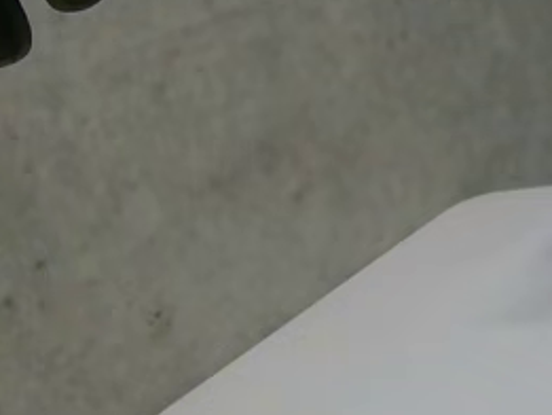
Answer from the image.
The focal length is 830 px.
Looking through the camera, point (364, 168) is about 924mm away.
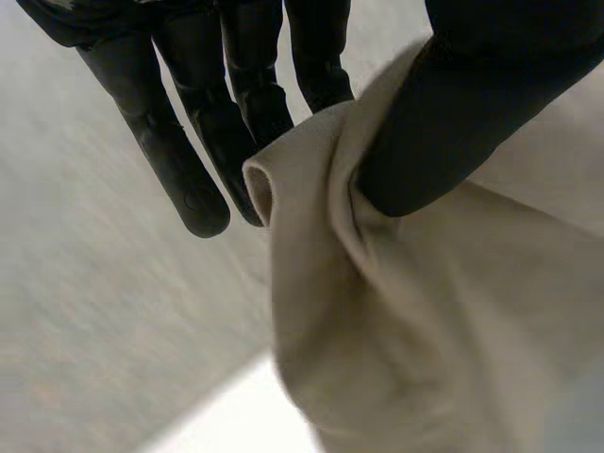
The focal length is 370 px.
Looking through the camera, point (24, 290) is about 505mm away.
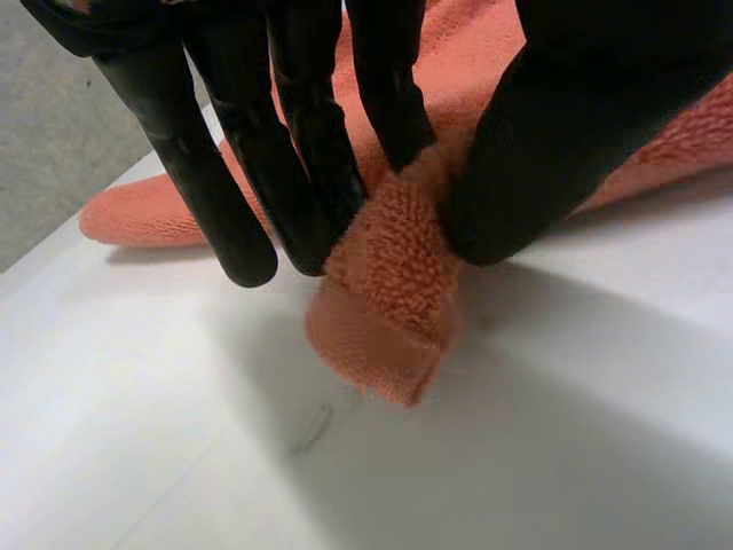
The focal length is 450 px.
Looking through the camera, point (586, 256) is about 121mm away.
